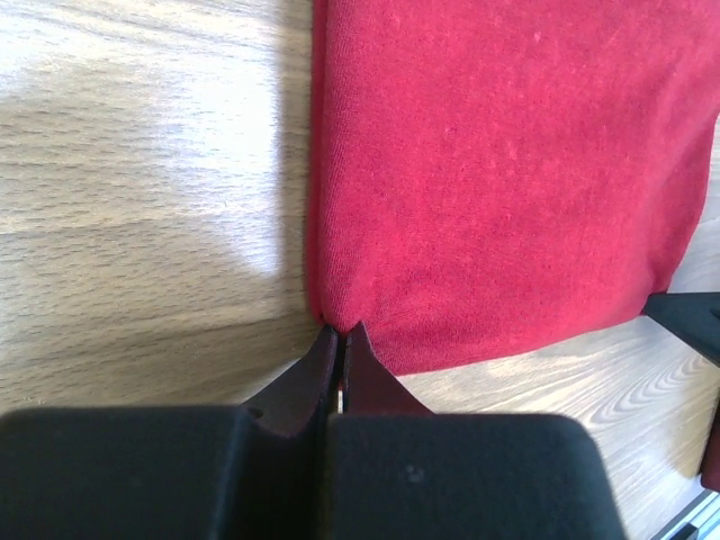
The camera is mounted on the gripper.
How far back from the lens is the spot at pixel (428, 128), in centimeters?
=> 14.6 centimeters.
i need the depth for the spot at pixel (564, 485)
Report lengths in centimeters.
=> I'd estimate 2.9 centimeters.
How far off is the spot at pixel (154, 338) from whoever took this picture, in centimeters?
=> The camera is 12.1 centimeters from the spot at pixel (154, 338).
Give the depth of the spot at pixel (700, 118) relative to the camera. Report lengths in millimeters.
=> The spot at pixel (700, 118) sits about 251 millimeters away.
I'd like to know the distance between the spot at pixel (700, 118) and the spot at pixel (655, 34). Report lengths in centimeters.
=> Roughly 8.2 centimeters in a straight line.
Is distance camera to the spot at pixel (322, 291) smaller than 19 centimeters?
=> yes
